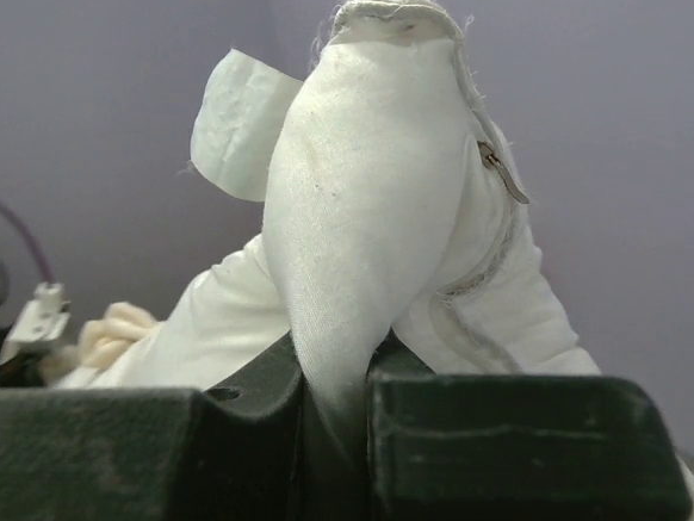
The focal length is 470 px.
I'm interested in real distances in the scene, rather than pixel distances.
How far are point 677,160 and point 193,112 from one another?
0.714 meters

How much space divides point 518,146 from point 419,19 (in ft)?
1.752

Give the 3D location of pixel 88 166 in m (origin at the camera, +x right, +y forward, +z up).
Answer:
(-0.394, 0.727, 0.144)

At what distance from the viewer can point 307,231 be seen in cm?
10.2

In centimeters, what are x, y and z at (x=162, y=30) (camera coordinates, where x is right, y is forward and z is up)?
(-28.9, 73.8, 36.2)

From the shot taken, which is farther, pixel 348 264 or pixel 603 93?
pixel 603 93

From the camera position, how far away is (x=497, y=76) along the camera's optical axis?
23.10 inches

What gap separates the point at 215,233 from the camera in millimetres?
908

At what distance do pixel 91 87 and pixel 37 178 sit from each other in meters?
0.153

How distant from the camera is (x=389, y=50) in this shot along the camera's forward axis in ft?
0.397

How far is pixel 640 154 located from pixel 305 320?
0.543m

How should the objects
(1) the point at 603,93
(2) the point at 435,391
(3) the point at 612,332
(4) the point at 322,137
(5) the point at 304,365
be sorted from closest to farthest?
1. (2) the point at 435,391
2. (5) the point at 304,365
3. (4) the point at 322,137
4. (1) the point at 603,93
5. (3) the point at 612,332

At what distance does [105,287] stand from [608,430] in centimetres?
87.4

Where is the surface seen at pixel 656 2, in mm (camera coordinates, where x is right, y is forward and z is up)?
(303, 435, 252)

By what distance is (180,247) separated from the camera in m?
0.868

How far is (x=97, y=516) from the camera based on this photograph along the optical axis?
31 millimetres

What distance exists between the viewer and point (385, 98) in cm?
11.6

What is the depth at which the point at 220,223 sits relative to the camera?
91.0cm

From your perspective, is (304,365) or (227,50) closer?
(304,365)

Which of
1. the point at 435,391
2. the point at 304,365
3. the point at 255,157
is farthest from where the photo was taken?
the point at 255,157

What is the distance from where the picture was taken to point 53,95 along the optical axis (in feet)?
2.201

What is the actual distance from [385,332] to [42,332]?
0.532m
